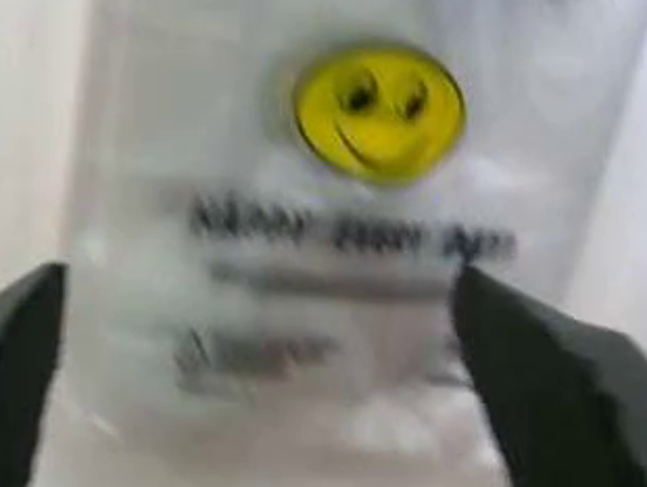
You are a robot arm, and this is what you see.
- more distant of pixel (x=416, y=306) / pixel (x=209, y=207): pixel (x=416, y=306)
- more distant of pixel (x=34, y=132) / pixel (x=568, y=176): pixel (x=568, y=176)
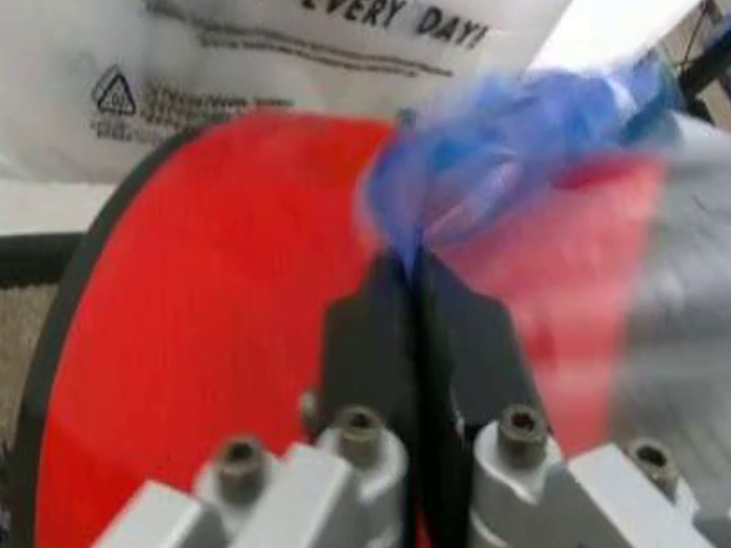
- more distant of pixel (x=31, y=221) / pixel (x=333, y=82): pixel (x=31, y=221)
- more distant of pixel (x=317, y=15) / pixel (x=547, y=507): pixel (x=317, y=15)
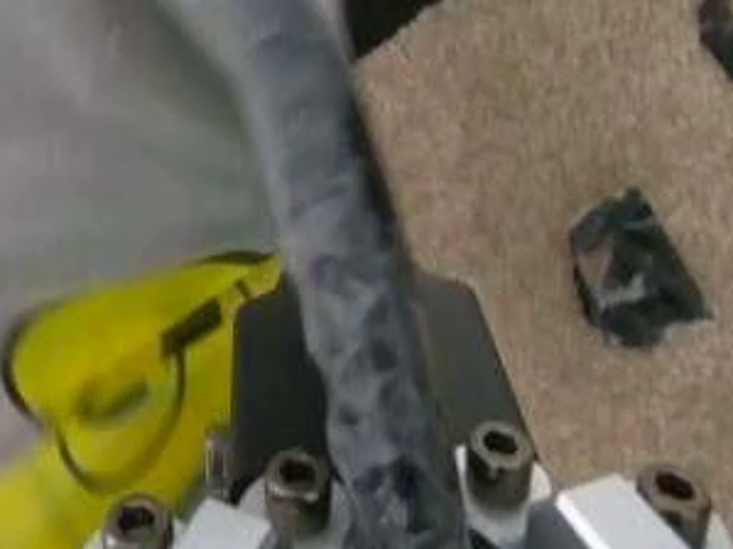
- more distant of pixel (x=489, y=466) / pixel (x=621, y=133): pixel (x=621, y=133)
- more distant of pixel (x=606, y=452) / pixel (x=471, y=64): pixel (x=471, y=64)
